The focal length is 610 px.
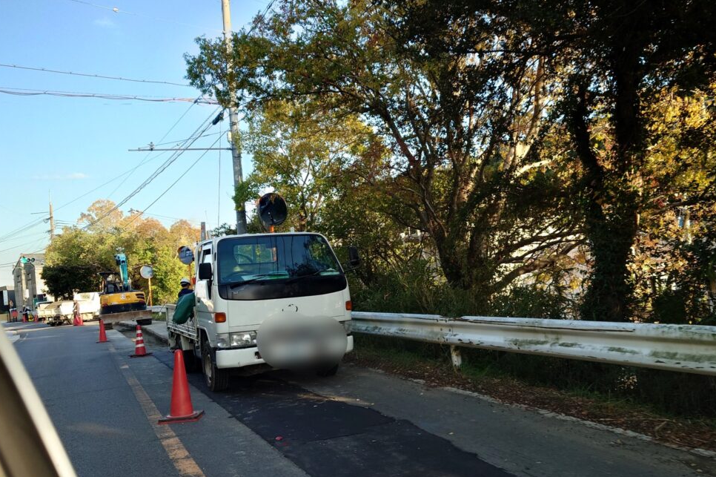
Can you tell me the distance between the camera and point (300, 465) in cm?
515

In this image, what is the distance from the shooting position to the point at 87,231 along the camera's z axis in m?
64.2

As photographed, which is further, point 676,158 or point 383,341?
point 383,341

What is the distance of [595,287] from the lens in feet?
27.6

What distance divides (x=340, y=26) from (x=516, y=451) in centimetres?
888

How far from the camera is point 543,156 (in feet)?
36.1

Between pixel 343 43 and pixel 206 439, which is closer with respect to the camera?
pixel 206 439

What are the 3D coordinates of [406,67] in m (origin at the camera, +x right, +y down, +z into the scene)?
(0.96, -3.33, 12.17)

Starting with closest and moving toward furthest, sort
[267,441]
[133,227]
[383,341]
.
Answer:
[267,441] → [383,341] → [133,227]

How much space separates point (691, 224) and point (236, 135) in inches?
580

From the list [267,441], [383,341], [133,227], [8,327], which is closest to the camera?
[267,441]

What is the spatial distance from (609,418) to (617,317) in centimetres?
252

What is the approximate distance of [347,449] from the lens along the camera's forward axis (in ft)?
18.0

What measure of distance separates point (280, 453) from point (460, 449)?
1630 millimetres

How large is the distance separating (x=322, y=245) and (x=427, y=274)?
302 cm

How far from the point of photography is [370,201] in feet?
48.1

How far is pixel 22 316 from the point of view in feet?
205

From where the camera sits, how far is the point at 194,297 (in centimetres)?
1007

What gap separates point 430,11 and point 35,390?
8656 millimetres

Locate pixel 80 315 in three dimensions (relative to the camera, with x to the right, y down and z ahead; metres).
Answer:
(-18.89, 5.28, 42.36)

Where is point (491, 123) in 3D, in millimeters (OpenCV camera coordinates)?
(2236, -1911, 10272)

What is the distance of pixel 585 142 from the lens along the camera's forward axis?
362 inches

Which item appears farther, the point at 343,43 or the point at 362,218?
the point at 362,218
